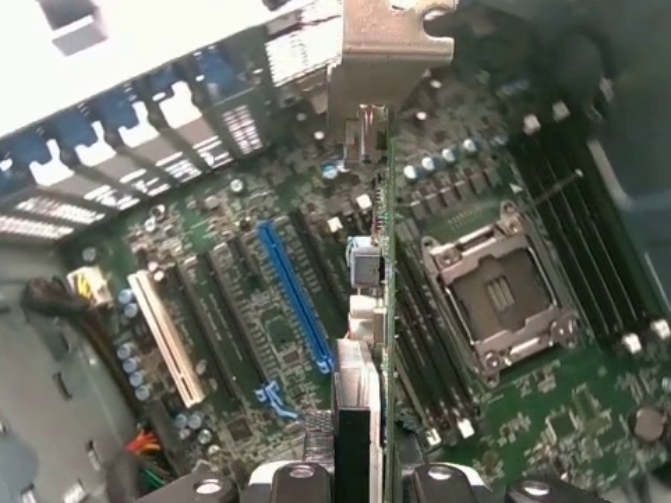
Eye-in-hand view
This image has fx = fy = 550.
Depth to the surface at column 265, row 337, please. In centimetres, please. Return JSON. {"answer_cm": 33.8}
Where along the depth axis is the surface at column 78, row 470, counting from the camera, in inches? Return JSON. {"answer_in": 10.1}
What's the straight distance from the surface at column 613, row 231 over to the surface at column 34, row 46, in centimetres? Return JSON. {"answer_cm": 39.5}
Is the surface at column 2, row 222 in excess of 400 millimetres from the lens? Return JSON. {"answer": false}
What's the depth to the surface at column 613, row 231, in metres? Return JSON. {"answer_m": 0.347}
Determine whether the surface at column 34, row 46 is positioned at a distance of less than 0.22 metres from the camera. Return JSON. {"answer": false}
